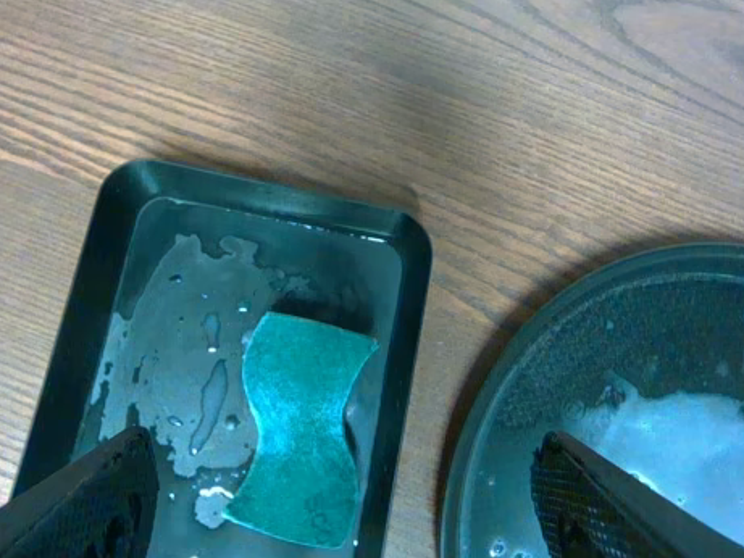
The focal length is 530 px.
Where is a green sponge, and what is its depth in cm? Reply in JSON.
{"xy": [294, 502], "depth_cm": 27.2}
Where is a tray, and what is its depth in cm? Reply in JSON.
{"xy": [215, 247], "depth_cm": 32.3}
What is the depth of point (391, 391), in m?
0.309
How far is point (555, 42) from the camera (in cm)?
37.0
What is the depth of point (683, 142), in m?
0.362
